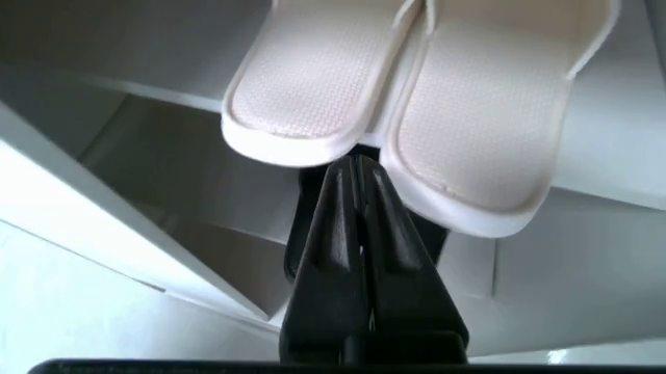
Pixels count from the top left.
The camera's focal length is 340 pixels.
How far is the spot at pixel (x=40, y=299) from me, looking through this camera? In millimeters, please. The depth is 764 millimeters.
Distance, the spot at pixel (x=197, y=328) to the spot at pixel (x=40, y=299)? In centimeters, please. Just about 39.0 centimeters.
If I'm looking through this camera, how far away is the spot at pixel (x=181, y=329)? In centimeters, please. 69.9 centimeters.
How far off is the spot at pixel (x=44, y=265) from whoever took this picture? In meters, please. About 0.801 meters from the camera.
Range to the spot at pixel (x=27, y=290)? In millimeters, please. The spot at pixel (x=27, y=290) sits about 779 millimeters away.
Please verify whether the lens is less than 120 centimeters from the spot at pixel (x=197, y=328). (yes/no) yes
